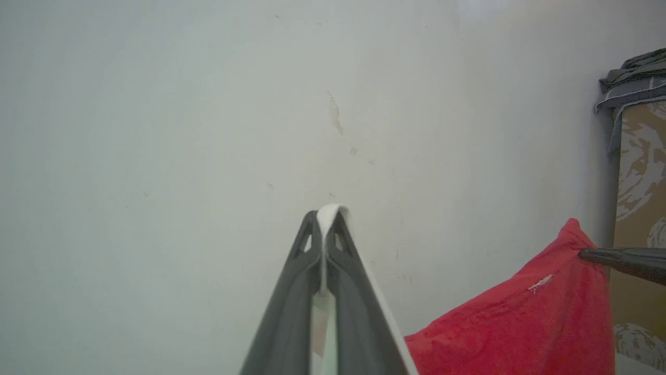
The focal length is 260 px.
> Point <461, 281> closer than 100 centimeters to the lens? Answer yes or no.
Yes.
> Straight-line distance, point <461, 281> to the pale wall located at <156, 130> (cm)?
70.3
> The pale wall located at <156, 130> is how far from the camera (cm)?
41.9
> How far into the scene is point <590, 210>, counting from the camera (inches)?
29.2
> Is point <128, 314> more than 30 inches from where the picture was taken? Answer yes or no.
No.
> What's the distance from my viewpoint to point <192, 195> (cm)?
43.5
